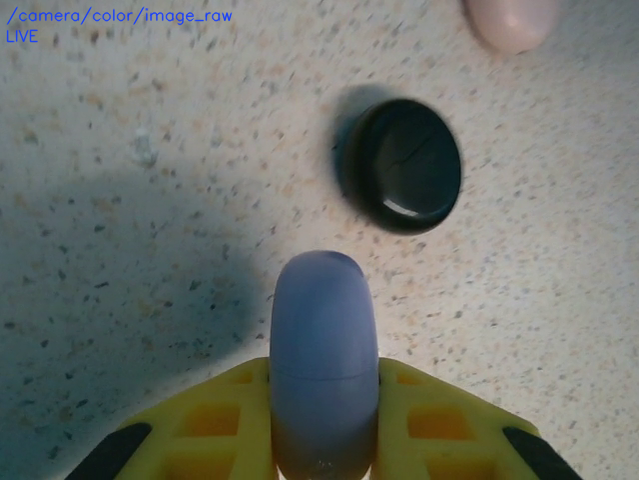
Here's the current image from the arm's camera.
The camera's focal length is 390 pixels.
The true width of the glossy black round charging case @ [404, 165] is 2 inches.
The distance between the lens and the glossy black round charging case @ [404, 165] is 5 inches.
